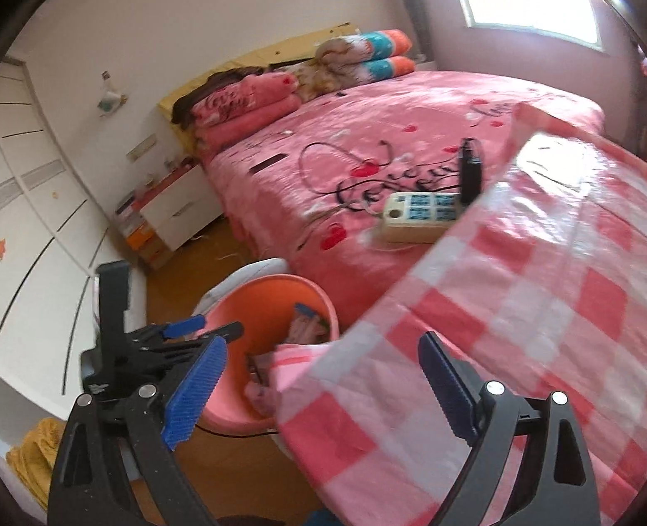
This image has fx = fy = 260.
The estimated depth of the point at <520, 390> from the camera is 11.3 centimetres.
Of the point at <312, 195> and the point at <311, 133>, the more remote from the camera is the point at <311, 133>.
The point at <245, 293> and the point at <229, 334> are 14.6 centimetres apart.
